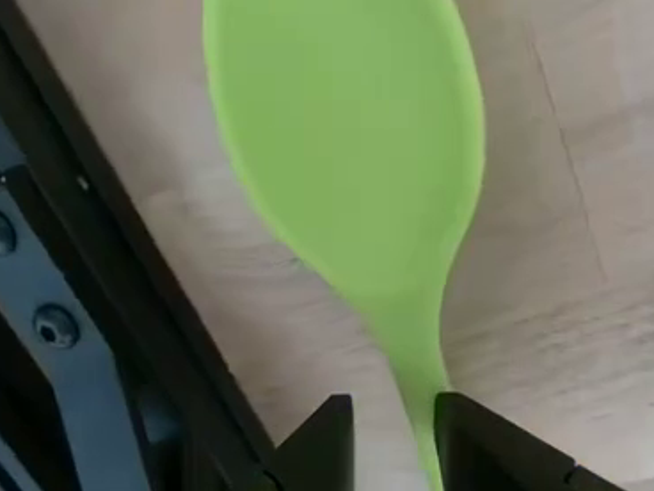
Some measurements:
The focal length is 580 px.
**The light green spoon sideways from the fingers: how far?**
left 9 millimetres

**From the camera, how far is the light green spoon?**
87 millimetres

